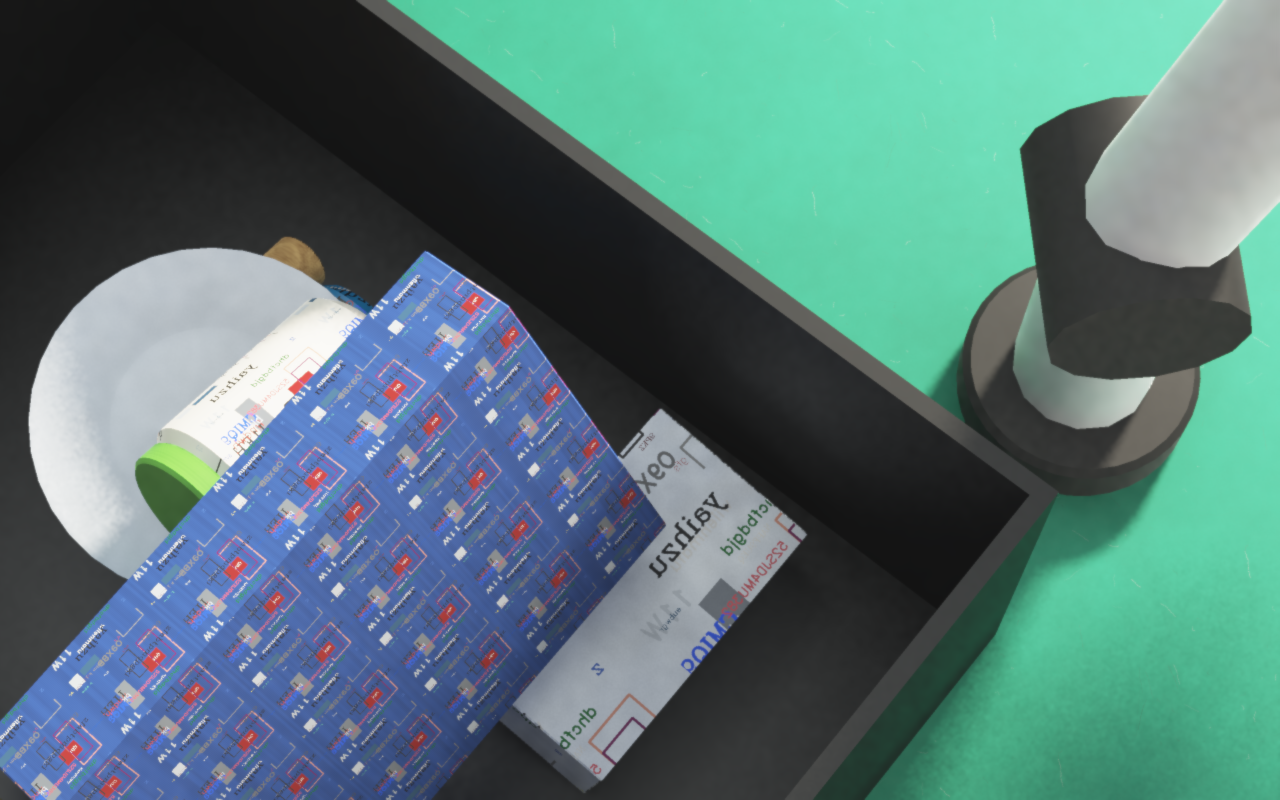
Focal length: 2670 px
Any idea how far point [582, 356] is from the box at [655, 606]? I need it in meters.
0.18 metres
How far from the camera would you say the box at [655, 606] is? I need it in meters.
1.33 metres
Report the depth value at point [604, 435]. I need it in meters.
1.44 metres
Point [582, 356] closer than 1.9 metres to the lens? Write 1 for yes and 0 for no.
1
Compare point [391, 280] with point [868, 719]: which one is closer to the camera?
point [868, 719]
